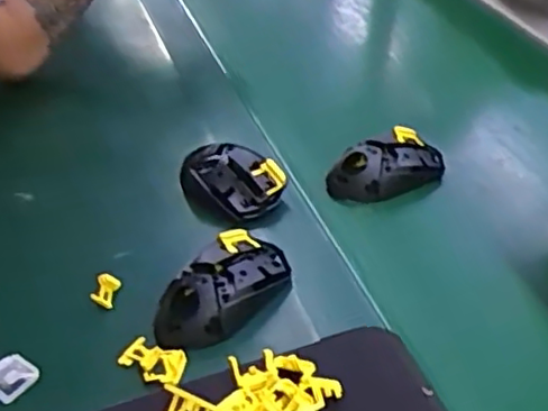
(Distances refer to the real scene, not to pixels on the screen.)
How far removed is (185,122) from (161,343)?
0.309 metres

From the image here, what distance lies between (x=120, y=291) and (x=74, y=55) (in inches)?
18.50

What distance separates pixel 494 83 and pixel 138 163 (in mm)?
805

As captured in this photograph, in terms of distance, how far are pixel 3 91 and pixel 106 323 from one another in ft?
1.337

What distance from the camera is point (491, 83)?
1311 millimetres

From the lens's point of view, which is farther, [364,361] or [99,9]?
[99,9]

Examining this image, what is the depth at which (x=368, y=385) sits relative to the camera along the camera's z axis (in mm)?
486

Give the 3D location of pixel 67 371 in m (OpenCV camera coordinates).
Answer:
(-0.149, 0.119, 0.518)

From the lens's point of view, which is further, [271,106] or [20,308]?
[271,106]

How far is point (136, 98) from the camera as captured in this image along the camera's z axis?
0.850 metres

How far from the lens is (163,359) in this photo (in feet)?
1.673

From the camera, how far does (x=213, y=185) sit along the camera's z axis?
0.642 metres

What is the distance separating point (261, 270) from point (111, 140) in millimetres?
306

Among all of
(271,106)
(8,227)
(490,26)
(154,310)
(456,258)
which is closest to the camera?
(154,310)

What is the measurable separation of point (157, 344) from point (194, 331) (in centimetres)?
2.8

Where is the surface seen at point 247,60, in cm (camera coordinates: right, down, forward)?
(-6.2, -34.1, 168.2)

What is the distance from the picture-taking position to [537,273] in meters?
0.736

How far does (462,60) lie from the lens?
1.374 metres

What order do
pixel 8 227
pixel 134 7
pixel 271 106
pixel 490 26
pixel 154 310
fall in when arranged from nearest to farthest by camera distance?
pixel 154 310, pixel 8 227, pixel 134 7, pixel 490 26, pixel 271 106

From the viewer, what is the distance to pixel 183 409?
1.533 ft

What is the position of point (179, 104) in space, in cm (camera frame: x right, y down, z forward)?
(-10.8, -11.5, 81.9)

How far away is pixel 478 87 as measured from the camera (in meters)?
1.368
